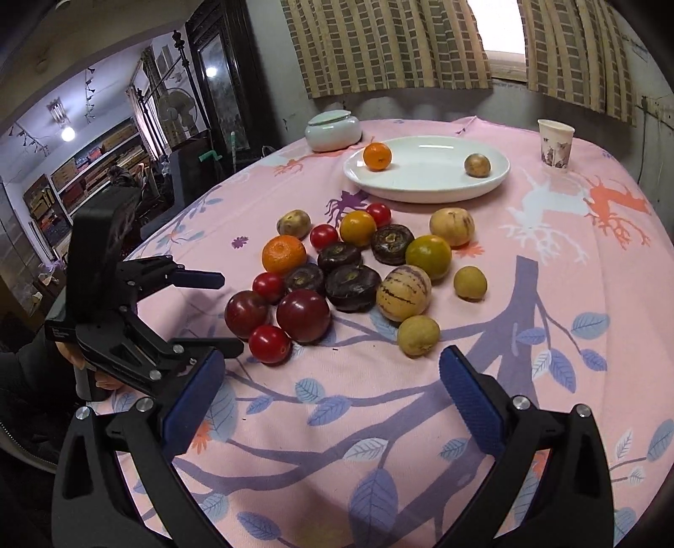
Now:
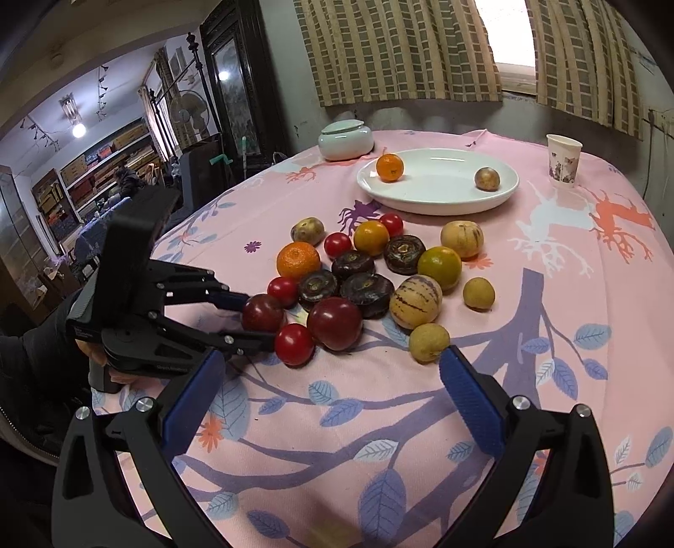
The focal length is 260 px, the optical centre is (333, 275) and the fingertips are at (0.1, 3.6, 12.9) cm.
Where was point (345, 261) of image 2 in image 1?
[331, 253]
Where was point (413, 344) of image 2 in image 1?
[401, 338]
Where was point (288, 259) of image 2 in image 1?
[273, 253]
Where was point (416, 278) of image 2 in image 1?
[403, 268]
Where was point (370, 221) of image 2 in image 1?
[357, 212]
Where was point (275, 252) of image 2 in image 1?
[261, 246]
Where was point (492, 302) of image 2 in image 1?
[484, 291]
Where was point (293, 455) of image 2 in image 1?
[281, 456]
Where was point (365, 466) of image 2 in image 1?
[354, 466]
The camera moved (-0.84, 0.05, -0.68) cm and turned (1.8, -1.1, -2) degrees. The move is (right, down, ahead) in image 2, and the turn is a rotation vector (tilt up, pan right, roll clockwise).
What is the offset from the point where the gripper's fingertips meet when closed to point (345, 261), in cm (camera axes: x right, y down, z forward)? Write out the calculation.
Match in image 1: (331, 253)
Lens distortion: small
With the camera's turn undone = (331, 253) rotated by (-1.8, 1.1, 2) degrees = (337, 261)
Shift in x = 337 - 345 = -8 px, too small to triangulate
Depth ≈ 25.0 cm
Right of the camera = (x - centre x) · depth / focal length = (345 - 333) · 25.0 / 260 = 1.2 cm
Down from the camera = (y - centre y) · depth / focal length = (261 - 275) · 25.0 / 260 = -1.3 cm
Offset = (right, down, depth) - fingertips = (1.2, -1.3, 25.0) - (0.1, 3.6, 12.9) = (1.1, -4.9, 12.1) cm
If I closed now, would that point be between the fingertips? no
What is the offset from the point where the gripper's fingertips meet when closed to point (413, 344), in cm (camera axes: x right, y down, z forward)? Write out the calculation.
Match in image 1: (401, 338)
Lens distortion: small
With the camera's turn undone = (401, 338) rotated by (-1.8, 1.1, 2) degrees = (405, 350)
Shift in x = 405 - 413 = -8 px, too small to triangulate
Depth ≈ 16.6 cm
Right of the camera ≈ 5.4 cm
Down from the camera ≈ 4.7 cm
Offset = (right, down, depth) - fingertips = (5.4, 4.7, 16.6) - (0.1, 3.6, 12.9) = (5.3, 1.1, 3.7) cm
If I closed now, would that point be between the fingertips? no
